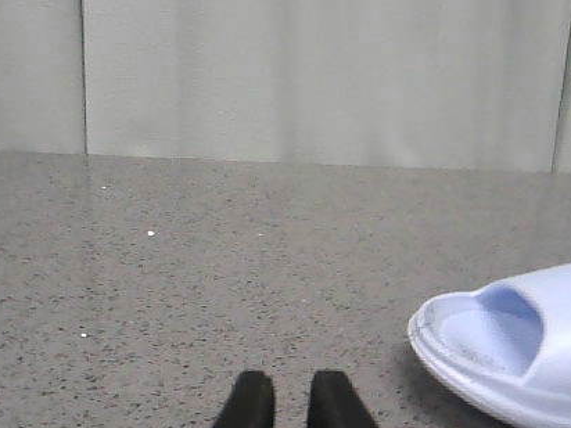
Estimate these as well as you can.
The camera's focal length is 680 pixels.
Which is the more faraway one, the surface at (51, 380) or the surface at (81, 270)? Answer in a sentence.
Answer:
Seen from the camera, of the surface at (51, 380) and the surface at (81, 270) the further one is the surface at (81, 270).
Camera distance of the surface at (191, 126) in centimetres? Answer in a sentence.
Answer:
The surface at (191, 126) appears at a camera distance of 63 cm.
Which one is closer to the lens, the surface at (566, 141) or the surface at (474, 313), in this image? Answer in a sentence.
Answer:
Between the surface at (474, 313) and the surface at (566, 141), the nearer to the camera turns out to be the surface at (474, 313).
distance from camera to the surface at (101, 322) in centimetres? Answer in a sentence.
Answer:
The range from the camera to the surface at (101, 322) is 34 cm.
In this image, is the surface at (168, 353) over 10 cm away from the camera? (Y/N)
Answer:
Y
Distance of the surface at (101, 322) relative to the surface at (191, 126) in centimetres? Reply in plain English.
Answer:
Straight-line distance, the surface at (191, 126) to the surface at (101, 322): 32 cm.
